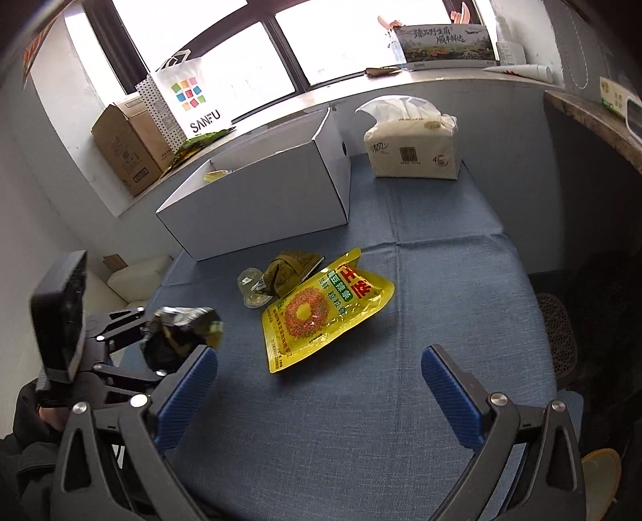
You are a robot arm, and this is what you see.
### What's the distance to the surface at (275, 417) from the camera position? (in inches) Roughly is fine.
7 in, roughly.

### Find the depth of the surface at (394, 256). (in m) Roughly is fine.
0.25 m or so.

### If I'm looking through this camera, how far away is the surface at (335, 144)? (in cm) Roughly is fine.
That's 33 cm.

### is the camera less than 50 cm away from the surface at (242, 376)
yes

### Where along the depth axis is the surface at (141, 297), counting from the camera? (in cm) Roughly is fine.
About 101 cm.

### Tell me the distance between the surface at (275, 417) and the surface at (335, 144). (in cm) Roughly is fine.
About 36 cm, straight-line.

